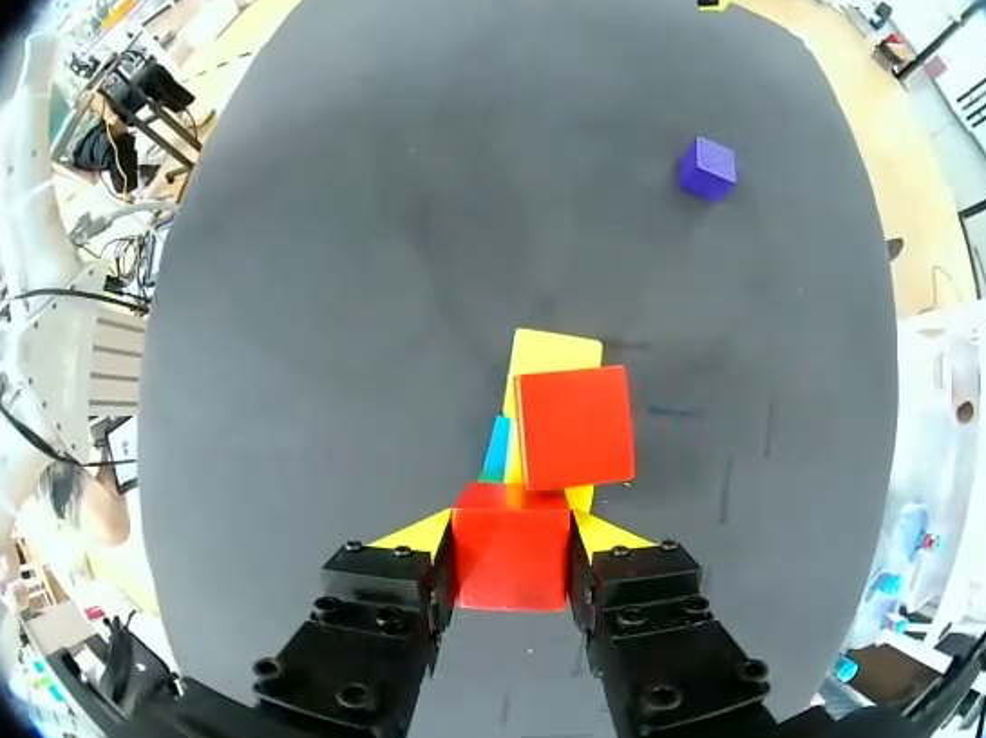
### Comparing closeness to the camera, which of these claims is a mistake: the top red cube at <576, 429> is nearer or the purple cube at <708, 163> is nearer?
the purple cube is nearer

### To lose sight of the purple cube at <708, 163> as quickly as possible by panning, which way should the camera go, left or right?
left

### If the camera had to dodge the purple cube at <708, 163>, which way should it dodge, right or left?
left

